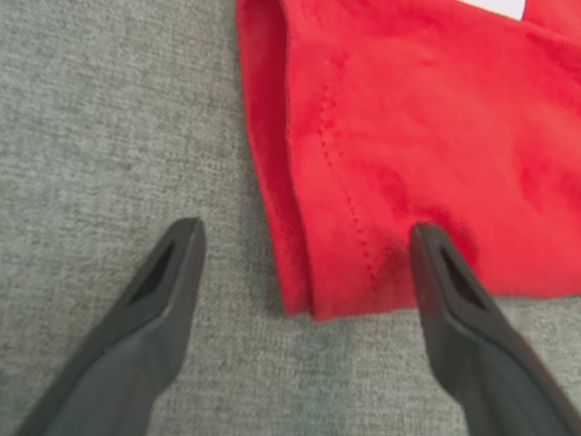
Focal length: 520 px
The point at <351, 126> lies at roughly 12.3 cm from the camera.
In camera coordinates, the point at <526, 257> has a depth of 13.2 cm.
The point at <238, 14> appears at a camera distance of 12.5 cm.
